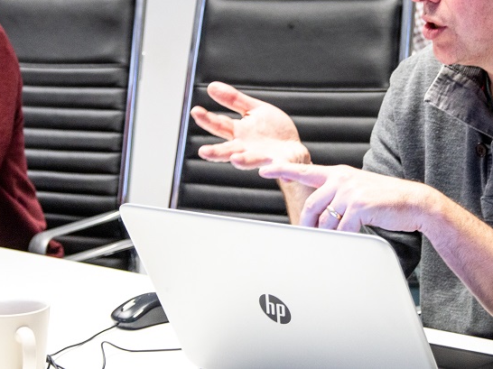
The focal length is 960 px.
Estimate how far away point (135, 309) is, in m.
1.297
